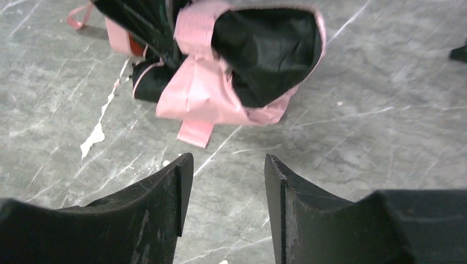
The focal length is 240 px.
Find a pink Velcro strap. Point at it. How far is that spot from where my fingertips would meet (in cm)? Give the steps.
Where the fingertips would meet: at (228, 160), depth ≈ 14.9 cm
Pink Velcro strap: at (195, 132), depth ≈ 22.9 cm
Forward = object depth - fingertip depth = 22.9 - 14.9 = 8.0 cm
Right of the fingertips ≈ -3.5 cm
Down from the fingertips ≈ -1.7 cm
Straight-line distance = √(forward² + right² + down²) = √(8.0² + (-3.5)² + (-1.7)²) = 8.9 cm
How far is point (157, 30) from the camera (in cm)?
18.5
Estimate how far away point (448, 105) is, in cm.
21.0
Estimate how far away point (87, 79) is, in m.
0.25
